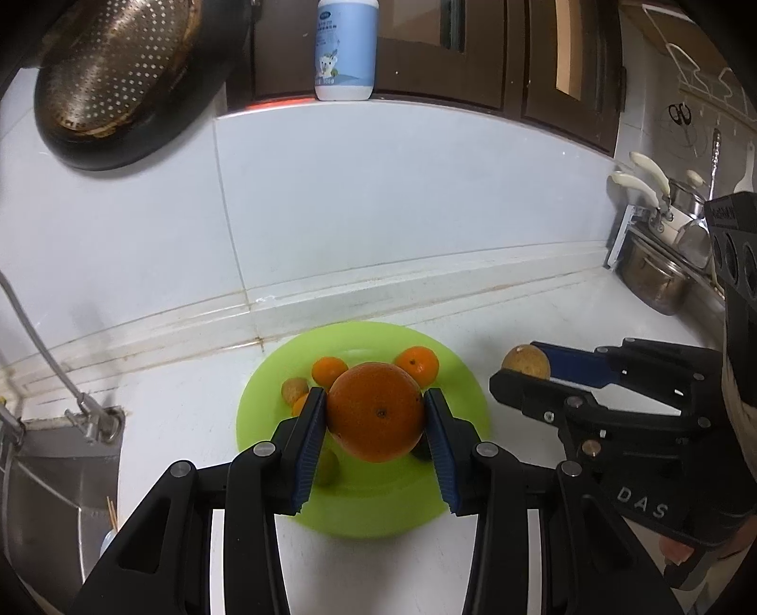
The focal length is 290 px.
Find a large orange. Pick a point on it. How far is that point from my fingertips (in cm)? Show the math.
Where the fingertips would meet: at (374, 396), depth ≈ 13.1 cm
Large orange: at (374, 404), depth ≈ 10.1 cm
Forward = object depth - fingertip depth = 10.1 - 13.1 = -3.0 cm
Right of the fingertips ≈ 0.0 cm
Down from the fingertips ≈ -0.5 cm
Total distance = √(forward² + right² + down²) = √((-3.0)² + 0.0² + (-0.5)²) = 3.0 cm
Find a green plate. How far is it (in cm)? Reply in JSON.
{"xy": [374, 500], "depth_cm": 18.4}
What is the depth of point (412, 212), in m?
0.31
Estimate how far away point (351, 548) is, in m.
0.16
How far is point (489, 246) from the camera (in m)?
0.38
